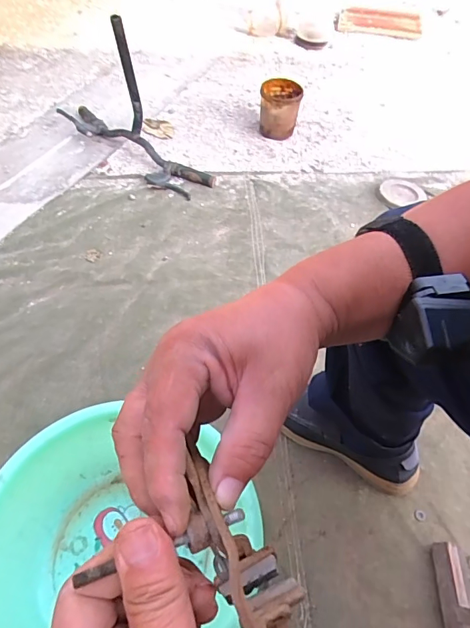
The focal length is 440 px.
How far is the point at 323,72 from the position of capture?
5.035 ft

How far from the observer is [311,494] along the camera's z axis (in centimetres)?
68.6

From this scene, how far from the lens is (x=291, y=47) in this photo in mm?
1578

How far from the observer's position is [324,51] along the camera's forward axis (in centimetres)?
154.0

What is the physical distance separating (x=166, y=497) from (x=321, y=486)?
1.865ft

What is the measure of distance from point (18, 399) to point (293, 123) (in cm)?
102.4

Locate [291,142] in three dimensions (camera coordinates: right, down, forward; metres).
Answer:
(0.165, -0.503, 1.277)

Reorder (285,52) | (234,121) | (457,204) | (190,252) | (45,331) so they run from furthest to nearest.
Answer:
(285,52) → (234,121) → (190,252) → (45,331) → (457,204)

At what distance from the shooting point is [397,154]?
138.7 centimetres

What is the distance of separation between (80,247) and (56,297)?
0.491 feet

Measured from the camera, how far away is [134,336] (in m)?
0.830

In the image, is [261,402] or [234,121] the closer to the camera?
[261,402]

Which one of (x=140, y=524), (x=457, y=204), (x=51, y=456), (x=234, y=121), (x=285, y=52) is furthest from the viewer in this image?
(x=285, y=52)

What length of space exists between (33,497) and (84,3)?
1.895 meters

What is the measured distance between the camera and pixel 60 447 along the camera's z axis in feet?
2.010

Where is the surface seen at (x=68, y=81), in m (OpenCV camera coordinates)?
(-0.529, -0.742, 1.386)

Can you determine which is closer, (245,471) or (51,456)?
(245,471)

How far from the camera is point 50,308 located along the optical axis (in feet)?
2.820

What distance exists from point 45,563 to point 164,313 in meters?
0.452

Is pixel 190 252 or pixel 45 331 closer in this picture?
pixel 45 331

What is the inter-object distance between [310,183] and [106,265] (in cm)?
57.6

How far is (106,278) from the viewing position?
0.909 metres

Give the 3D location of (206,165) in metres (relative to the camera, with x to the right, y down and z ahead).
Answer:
(-0.079, -0.402, 1.181)
